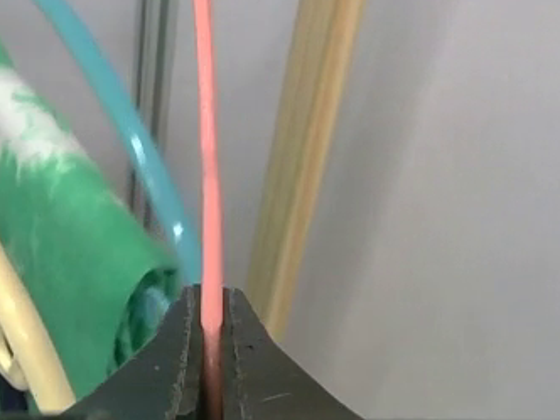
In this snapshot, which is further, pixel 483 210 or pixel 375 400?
pixel 375 400

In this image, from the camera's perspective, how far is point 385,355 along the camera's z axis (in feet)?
1.849

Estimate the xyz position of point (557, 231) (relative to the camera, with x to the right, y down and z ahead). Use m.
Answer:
(0.169, 0.014, 0.420)

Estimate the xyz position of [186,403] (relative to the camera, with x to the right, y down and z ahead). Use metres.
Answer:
(-0.012, 0.025, 0.082)

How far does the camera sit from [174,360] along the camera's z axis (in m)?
0.098

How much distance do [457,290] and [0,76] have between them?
346 millimetres

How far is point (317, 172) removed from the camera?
41.0cm

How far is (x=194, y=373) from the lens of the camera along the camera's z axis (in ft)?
0.310

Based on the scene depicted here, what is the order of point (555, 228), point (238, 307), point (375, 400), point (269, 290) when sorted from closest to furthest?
1. point (238, 307)
2. point (555, 228)
3. point (269, 290)
4. point (375, 400)

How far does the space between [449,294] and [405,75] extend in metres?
0.163

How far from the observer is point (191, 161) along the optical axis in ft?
2.470

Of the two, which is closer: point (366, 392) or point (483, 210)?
point (483, 210)

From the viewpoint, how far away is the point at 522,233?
0.439 m

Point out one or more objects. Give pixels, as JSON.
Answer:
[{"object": "blue hanger", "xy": [93, 70]}, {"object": "green garment", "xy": [43, 206]}]

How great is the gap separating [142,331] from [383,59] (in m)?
0.343

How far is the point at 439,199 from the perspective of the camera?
0.486 meters

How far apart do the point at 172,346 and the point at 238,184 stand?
0.550 m

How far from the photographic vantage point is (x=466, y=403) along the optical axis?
1.653 feet
